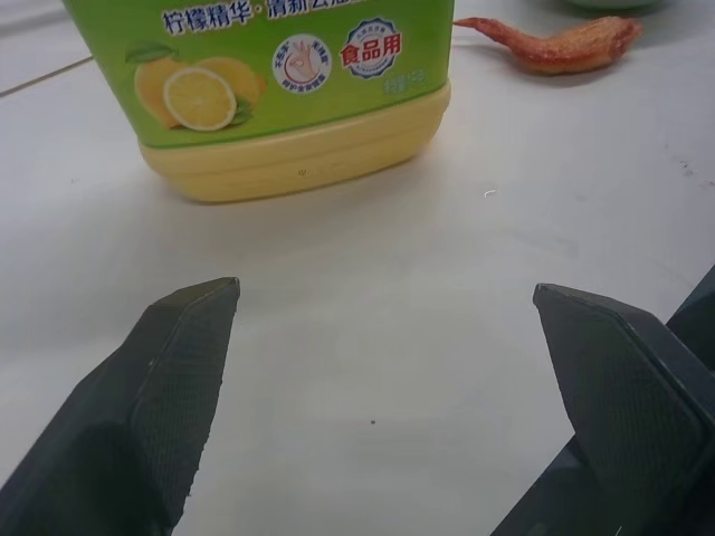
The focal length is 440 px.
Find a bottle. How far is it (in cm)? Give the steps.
Location: (251, 99)
Edge pixels: (118, 101), (448, 101)
Apparent span = 448 − 118 = 330 px
Real span ≈ 13.5 cm
Depth = focal length × real span / apparent span = 440 × 13.5 / 330 = 18.0 cm
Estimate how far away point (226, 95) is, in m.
0.169
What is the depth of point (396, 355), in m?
0.160
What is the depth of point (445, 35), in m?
0.171
